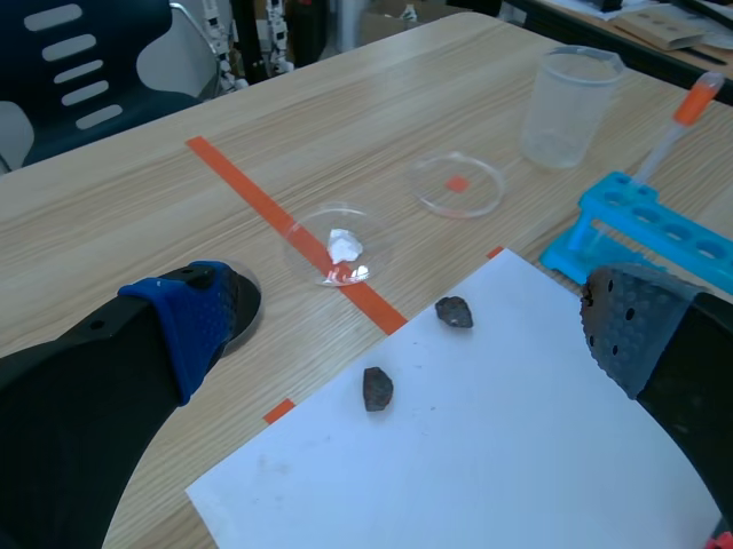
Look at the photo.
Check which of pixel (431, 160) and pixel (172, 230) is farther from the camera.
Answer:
pixel (431, 160)
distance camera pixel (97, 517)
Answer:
74 millimeters
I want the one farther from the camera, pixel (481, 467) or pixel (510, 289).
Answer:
pixel (510, 289)
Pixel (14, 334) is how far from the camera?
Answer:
322 millimeters
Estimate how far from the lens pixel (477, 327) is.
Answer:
334 millimeters
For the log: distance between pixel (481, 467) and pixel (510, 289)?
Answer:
145 millimeters
